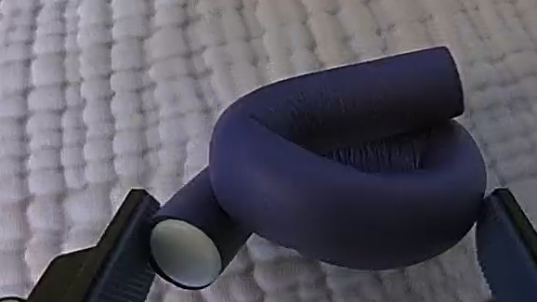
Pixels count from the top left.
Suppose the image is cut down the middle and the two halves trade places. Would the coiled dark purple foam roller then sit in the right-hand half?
no
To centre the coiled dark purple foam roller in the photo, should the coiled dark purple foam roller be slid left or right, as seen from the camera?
left
